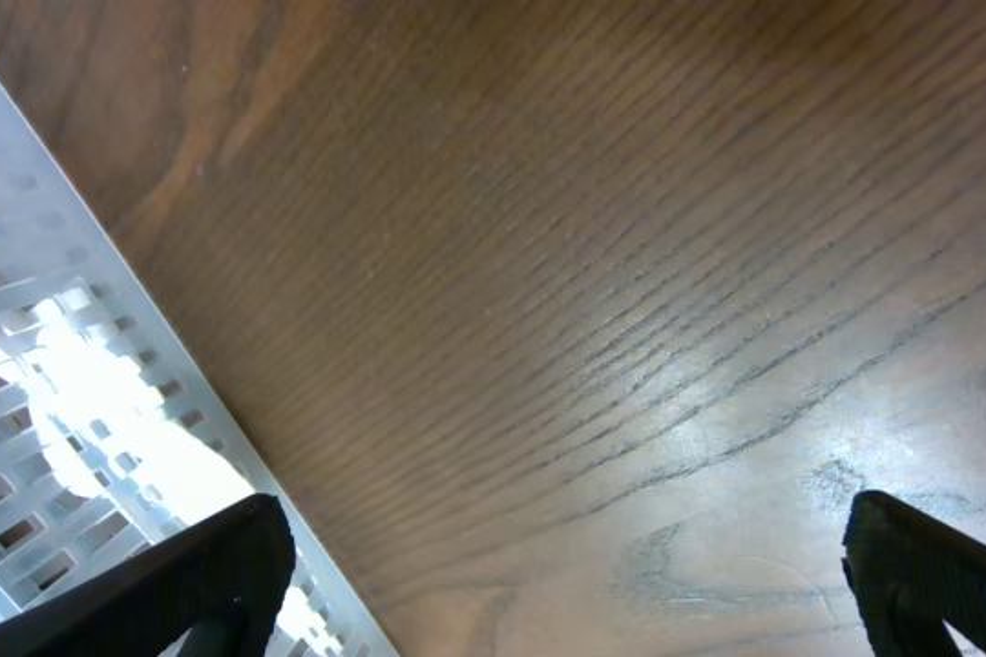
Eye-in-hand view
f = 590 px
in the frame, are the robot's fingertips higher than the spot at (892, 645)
Yes.
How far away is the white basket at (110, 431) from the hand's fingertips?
0.181 m.
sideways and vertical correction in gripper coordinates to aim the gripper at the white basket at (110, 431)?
Left by 0.151 m / down by 0.043 m.
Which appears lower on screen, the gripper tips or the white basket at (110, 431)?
The gripper tips.
